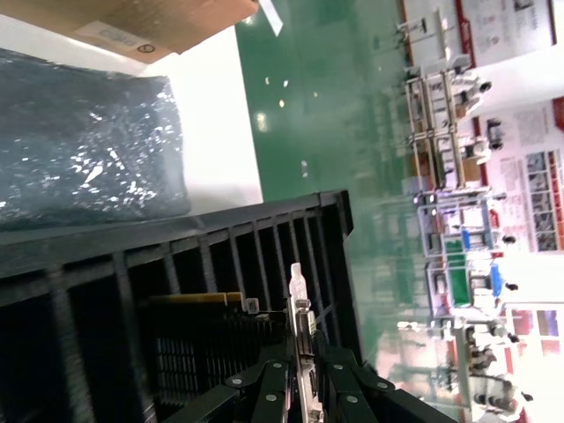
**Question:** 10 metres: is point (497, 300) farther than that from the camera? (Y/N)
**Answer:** N

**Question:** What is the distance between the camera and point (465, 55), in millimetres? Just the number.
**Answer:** 5826

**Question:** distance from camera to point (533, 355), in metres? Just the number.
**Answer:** 5.924

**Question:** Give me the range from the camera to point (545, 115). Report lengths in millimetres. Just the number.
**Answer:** 5571

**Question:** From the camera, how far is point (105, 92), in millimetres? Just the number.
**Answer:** 353

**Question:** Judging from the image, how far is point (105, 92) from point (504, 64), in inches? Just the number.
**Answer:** 276.0

